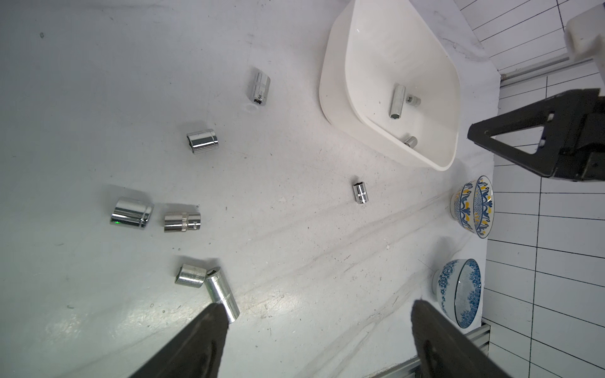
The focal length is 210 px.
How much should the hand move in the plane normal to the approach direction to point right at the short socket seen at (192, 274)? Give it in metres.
left: 0.100 m and down: 0.055 m

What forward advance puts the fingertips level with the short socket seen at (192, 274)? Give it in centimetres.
6.8 cm

